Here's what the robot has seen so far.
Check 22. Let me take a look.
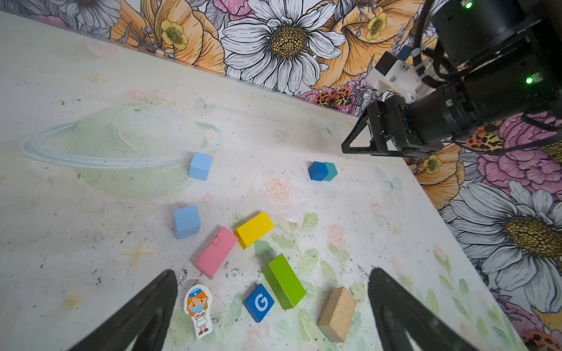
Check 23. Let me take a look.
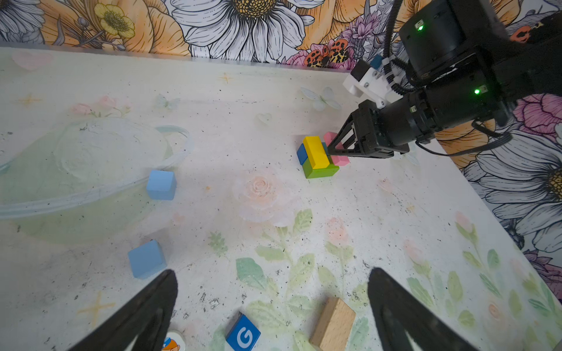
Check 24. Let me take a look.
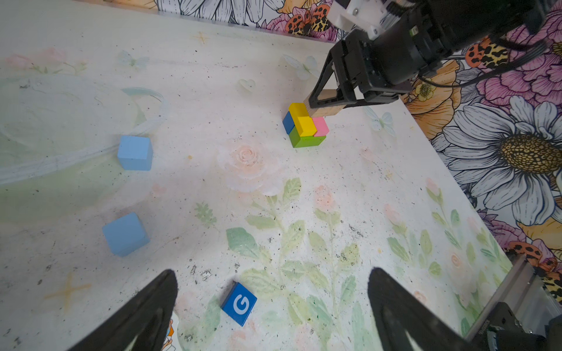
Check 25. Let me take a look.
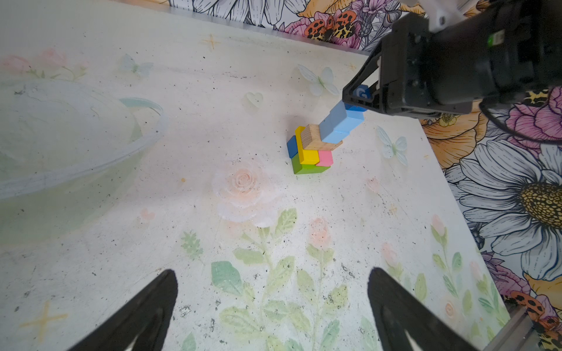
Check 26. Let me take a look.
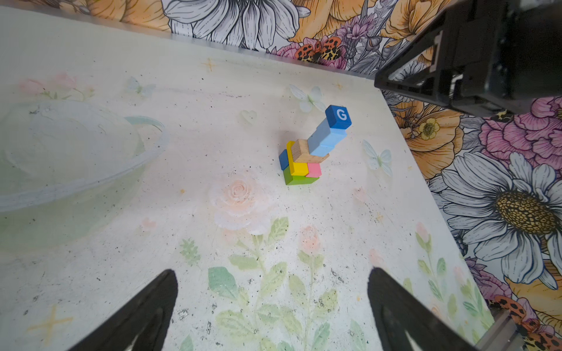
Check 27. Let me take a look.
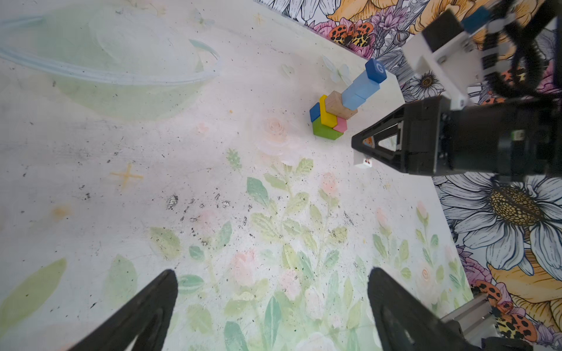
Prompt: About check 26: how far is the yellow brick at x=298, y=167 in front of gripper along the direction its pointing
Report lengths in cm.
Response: 25.5 cm

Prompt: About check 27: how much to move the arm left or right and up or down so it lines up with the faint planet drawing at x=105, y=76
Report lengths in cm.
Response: left by 22.2 cm / up by 7.3 cm

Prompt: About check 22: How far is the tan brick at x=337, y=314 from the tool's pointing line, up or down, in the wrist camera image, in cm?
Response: down by 21.2 cm

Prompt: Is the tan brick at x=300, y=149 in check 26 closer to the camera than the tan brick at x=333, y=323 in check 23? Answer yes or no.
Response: no

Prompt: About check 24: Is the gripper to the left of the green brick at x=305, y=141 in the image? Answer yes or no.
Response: yes

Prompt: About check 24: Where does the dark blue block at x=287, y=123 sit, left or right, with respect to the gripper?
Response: right

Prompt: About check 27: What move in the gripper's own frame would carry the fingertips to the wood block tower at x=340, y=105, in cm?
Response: right by 13.2 cm / up by 1.9 cm / forward by 32.9 cm

